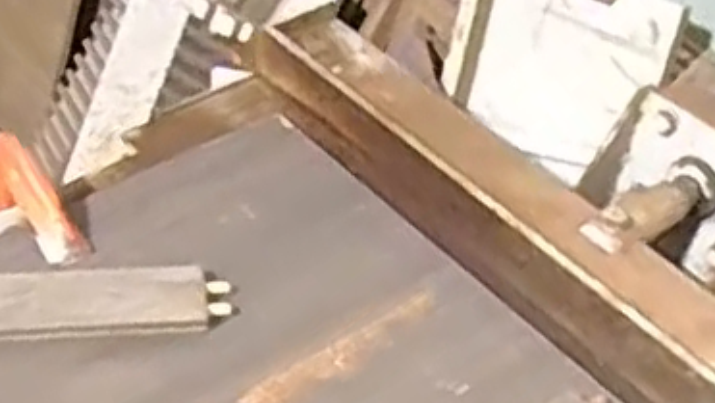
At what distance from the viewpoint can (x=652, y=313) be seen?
0.837m

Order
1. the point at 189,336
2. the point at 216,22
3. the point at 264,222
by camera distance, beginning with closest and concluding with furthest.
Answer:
the point at 189,336 → the point at 264,222 → the point at 216,22

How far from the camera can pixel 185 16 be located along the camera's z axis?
5.073 feet

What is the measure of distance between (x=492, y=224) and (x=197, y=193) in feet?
0.743

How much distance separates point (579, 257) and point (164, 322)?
31.3 cm

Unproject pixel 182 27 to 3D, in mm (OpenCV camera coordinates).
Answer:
(-239, -237, 1542)

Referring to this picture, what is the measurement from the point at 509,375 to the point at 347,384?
0.110 metres

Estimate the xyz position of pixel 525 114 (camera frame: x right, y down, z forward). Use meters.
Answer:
(0.189, -0.099, 1.312)

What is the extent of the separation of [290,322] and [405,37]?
2.354 ft

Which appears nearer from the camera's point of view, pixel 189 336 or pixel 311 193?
pixel 189 336

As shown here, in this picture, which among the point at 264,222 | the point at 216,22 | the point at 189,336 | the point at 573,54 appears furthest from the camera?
the point at 216,22

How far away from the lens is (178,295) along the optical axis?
0.786m

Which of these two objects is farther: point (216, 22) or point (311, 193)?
point (216, 22)

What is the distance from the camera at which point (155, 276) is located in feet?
2.608

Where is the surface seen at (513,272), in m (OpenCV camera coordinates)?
(0.115, 0.052, 0.859)

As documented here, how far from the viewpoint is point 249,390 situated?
745mm

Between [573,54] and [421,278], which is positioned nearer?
[421,278]

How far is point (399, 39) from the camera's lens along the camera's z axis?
1.452 m

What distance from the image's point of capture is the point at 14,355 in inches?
29.31

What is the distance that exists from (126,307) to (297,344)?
4.72 inches

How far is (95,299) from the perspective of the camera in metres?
0.779

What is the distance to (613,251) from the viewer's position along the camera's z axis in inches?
34.19

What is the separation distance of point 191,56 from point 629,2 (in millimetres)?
624
